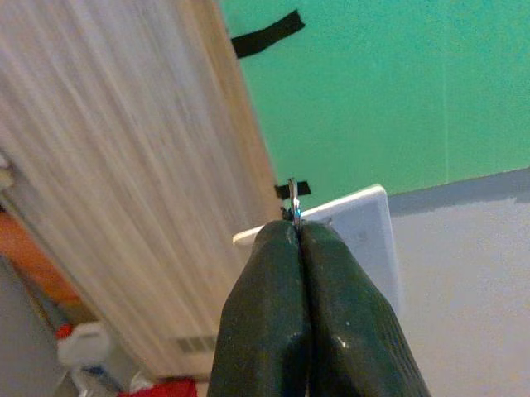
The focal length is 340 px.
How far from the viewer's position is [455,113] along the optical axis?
0.321 meters

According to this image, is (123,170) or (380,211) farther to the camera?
(123,170)

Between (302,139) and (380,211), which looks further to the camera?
(302,139)

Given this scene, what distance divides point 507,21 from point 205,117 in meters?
0.387

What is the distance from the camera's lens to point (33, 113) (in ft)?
1.897

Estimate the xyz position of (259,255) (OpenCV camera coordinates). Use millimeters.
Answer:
(-2, 13, 75)

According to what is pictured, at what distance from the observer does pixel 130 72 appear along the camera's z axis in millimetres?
513

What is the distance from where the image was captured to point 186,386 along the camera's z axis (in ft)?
3.025

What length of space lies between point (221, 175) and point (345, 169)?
272mm

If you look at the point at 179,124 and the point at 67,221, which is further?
the point at 67,221

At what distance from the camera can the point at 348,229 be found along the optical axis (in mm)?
118

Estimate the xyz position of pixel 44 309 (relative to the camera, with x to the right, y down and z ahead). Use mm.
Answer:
(-641, 322, 964)

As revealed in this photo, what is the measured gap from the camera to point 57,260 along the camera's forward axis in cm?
78.7

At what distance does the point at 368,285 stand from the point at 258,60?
0.294 metres

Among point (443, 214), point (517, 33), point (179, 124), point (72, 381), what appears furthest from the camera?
point (72, 381)

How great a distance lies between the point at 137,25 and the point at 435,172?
44.1 cm

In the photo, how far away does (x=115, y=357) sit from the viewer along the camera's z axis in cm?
96.1

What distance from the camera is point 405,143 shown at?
0.343 m

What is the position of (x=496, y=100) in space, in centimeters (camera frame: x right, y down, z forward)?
(21.1, -8.9, 31.0)

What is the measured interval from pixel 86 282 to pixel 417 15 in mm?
845

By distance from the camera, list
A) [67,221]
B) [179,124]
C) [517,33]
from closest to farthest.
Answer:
[517,33], [179,124], [67,221]

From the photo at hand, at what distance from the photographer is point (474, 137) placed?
330 millimetres

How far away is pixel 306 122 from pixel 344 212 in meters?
0.244
